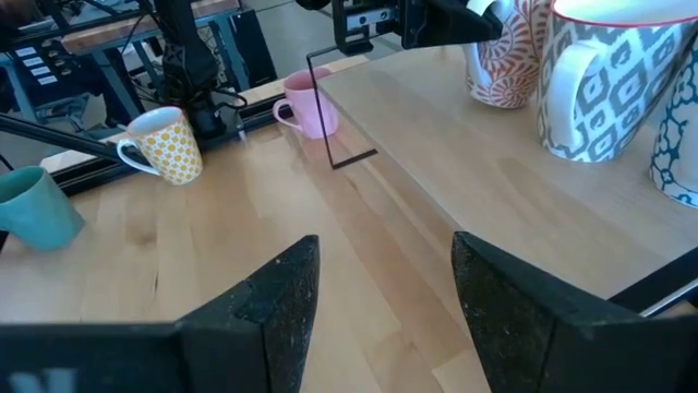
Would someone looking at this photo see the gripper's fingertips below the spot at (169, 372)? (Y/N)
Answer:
N.
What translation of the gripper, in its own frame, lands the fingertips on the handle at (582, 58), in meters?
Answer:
You'd move 0.135 meters right, 0.059 meters up and 0.140 meters forward.
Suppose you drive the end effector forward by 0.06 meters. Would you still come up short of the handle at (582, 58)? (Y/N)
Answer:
Y
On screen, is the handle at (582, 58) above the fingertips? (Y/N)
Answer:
Y.
